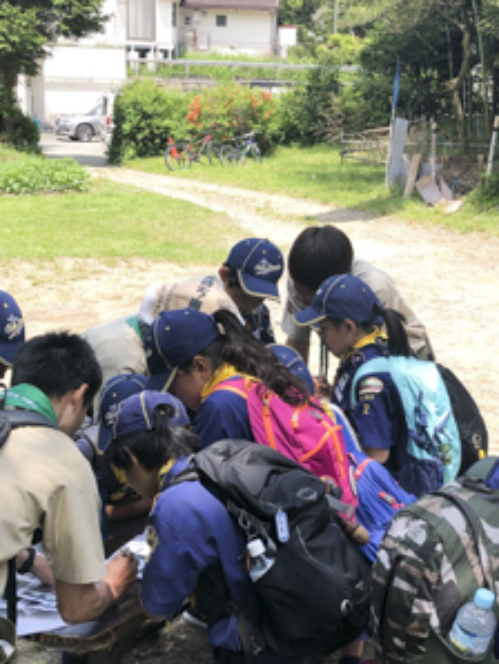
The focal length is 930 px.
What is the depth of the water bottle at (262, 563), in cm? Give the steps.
Edges: (253, 538), (257, 581)
Real span ~ 10.8 cm
Apparent span = sqrt((257 - 253)**2 + (581 - 538)**2) = 43 px
Depth = focal length * real span / apparent span = 930 * 10.8 / 43 = 233.6 cm
